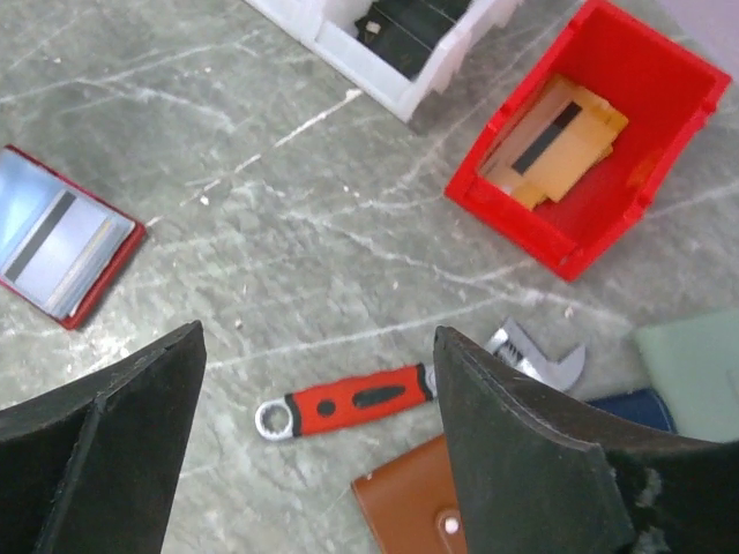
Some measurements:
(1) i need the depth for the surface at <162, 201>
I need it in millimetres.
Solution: Around 421 millimetres
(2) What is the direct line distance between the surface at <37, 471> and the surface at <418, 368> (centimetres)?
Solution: Around 33.3 centimetres
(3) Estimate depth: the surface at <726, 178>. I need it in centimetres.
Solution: Around 44.5 centimetres
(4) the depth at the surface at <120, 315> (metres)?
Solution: Around 0.398 metres
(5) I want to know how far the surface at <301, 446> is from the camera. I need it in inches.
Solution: Around 15.0 inches
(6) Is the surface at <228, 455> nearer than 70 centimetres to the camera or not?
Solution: Yes
